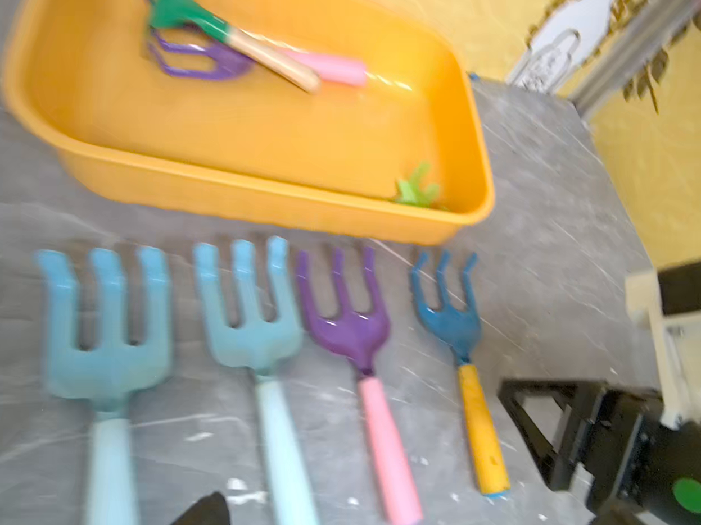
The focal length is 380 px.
Carrying the purple-headed rake located at [228, 63] to the light blue rake located at [104, 341] means a horizontal move to the left in the frame.
Measured from the gripper's fingertips, the closer of the purple rake located at [355, 329] and the green-headed rake located at [177, 15] is the purple rake.
toward the purple-headed rake located at [228, 63], the camera-relative depth direction for the light blue rake located at [104, 341]: farther
Vertical direction of the light blue rake located at [104, 341] from the purple-headed rake located at [228, 63] in the frame: down
